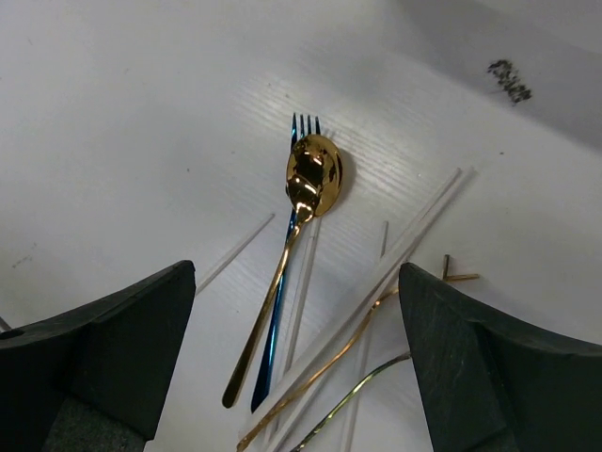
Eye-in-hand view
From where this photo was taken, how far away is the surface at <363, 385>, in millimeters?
Maybe 241mm.
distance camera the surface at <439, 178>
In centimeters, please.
Looks like 22.2cm.
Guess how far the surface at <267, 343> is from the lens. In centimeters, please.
Somewhere near 26.3cm.
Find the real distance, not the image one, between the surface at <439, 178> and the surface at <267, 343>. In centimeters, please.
Around 16.1cm, point to point.
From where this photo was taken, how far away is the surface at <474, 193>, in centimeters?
21.6cm from the camera.
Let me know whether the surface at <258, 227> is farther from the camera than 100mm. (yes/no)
Yes
